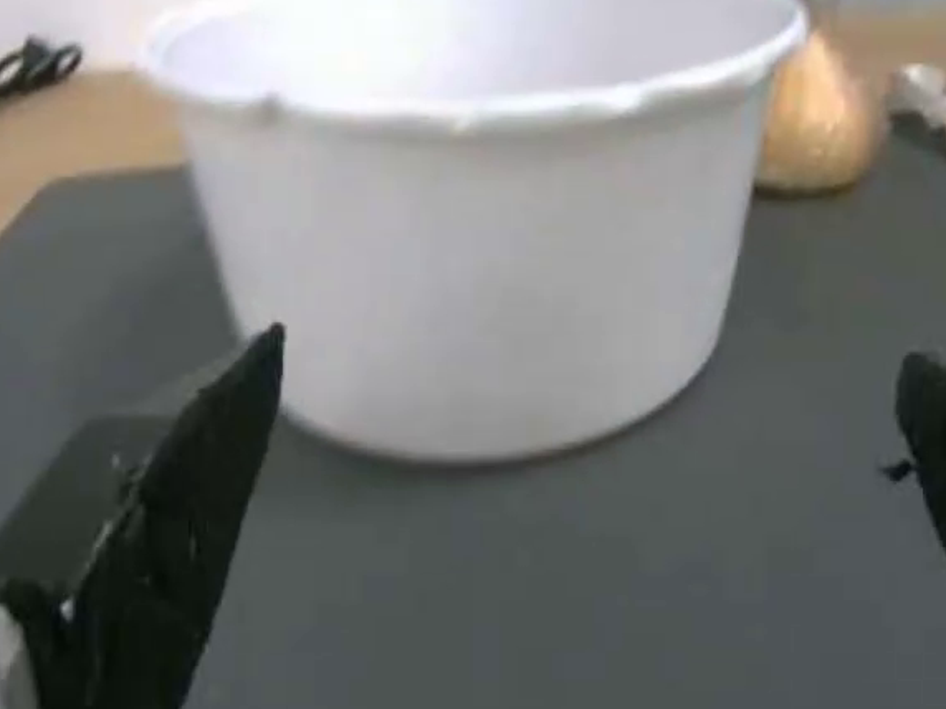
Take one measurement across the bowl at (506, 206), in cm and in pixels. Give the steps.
Real size ≈ 17.5 cm
Opposite edges: (203, 214), (750, 200)
Size in pixels = sqrt((750 - 203)^2 + (214 - 200)^2) = 547 px
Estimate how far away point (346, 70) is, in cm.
36.9
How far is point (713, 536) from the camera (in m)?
0.23
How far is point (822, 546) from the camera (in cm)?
22.6
